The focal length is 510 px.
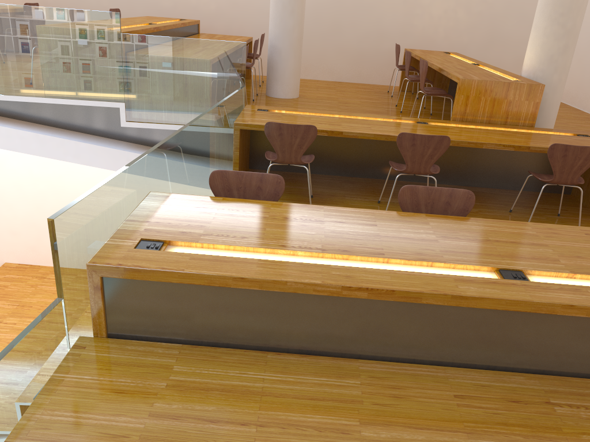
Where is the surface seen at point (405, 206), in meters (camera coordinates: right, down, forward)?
(0.57, -0.08, 2.62)

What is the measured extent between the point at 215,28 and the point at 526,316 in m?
7.24

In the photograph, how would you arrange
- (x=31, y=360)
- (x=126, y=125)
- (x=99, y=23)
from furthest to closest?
(x=126, y=125), (x=99, y=23), (x=31, y=360)

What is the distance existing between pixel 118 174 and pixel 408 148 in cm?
224

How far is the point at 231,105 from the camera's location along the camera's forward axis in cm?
420

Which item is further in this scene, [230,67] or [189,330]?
[230,67]

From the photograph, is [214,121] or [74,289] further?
[214,121]

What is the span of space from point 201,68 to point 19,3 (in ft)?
17.0

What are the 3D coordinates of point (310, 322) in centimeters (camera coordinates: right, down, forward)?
(6, 38, 189)

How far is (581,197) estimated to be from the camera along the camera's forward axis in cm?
389

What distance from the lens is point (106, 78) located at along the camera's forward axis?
4578mm

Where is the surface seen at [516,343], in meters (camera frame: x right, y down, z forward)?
(0.82, 0.45, 1.89)

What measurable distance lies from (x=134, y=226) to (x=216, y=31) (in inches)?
258

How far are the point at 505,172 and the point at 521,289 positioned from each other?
3.25 metres

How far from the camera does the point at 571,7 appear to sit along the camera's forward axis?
4672 mm

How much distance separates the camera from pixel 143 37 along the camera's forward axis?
445cm

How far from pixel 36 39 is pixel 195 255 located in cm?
354

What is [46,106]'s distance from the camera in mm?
4887

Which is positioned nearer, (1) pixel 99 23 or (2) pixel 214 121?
(2) pixel 214 121

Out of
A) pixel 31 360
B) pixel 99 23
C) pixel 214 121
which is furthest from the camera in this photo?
pixel 99 23

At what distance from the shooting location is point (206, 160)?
11.8 feet

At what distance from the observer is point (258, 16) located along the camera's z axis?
25.7 ft

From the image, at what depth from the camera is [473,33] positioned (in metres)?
7.79
